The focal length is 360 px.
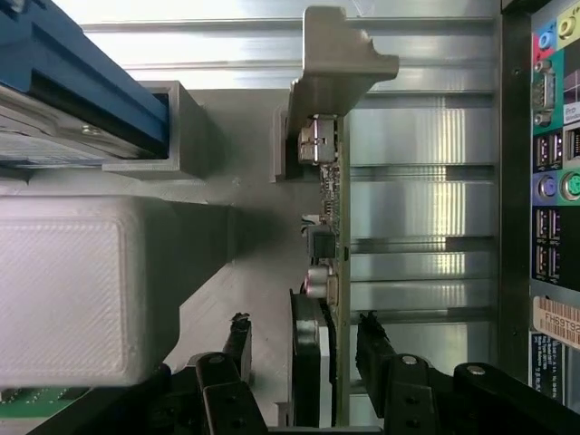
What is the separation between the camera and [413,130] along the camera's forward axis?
0.195m

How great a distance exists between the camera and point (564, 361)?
0.182 m

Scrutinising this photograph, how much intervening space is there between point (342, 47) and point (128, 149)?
0.322 feet

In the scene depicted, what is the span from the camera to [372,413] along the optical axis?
201mm

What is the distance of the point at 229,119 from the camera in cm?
18.9

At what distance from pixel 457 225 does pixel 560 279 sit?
0.053 metres

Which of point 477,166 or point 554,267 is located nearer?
point 554,267

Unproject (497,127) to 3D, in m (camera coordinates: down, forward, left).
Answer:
(-0.049, 0.183, -0.108)

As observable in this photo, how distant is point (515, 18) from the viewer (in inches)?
6.92

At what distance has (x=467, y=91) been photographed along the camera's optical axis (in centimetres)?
19.4

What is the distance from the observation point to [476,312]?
0.653 feet

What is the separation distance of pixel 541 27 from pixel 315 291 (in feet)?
0.549

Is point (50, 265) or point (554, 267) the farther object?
point (554, 267)

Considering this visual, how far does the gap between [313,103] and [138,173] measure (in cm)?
9.8

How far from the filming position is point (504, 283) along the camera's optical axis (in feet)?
0.597

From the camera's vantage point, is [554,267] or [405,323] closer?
[554,267]

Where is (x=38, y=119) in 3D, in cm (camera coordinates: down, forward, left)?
(-2.6, 9.1, 6.4)
